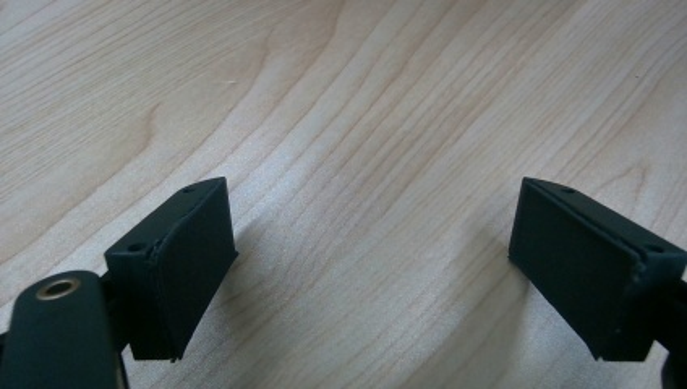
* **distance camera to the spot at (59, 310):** 55 mm
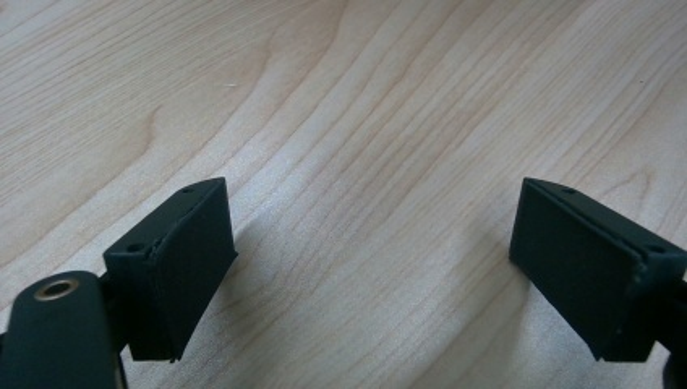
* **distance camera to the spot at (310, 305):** 96 mm
